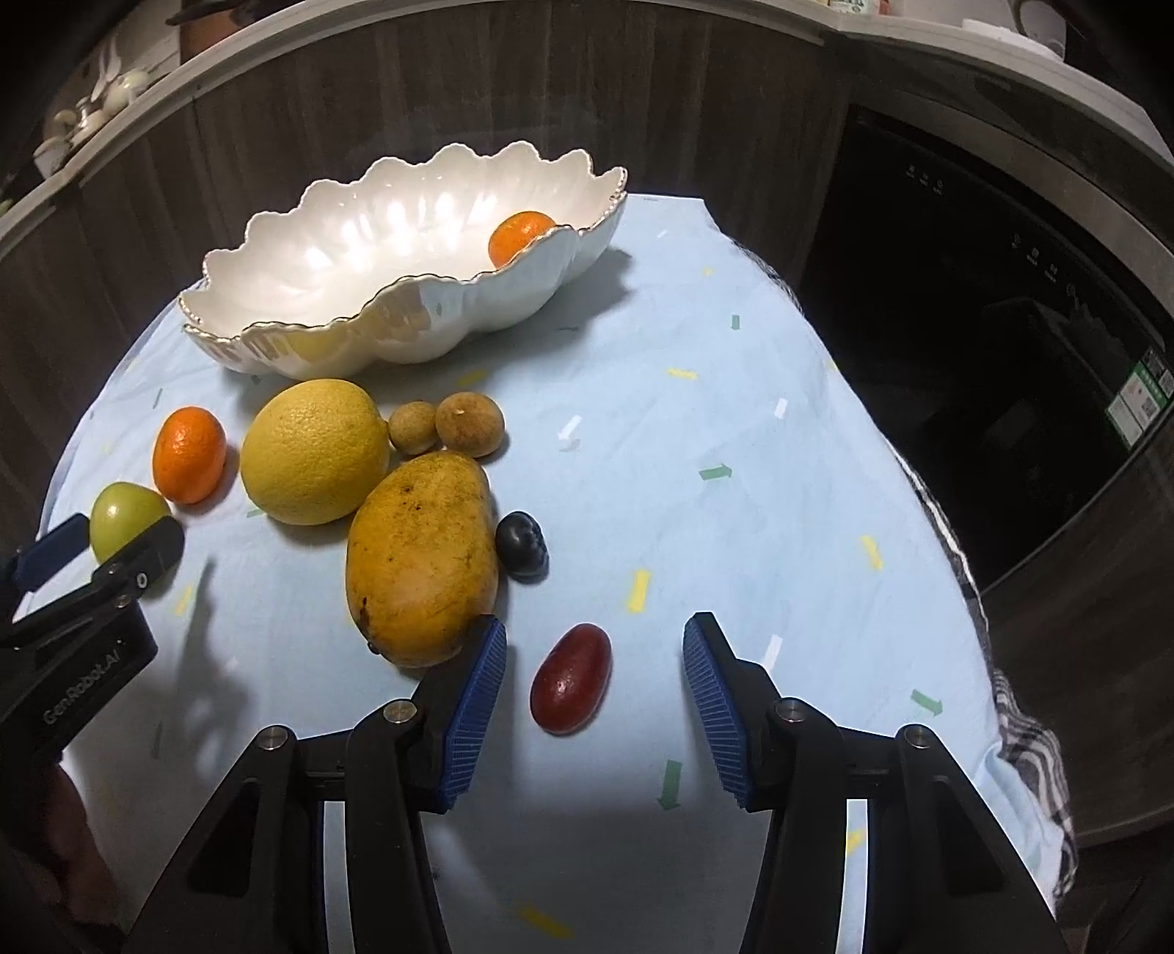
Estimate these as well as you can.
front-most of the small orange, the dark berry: the dark berry
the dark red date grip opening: 2 cm
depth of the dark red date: 12 cm
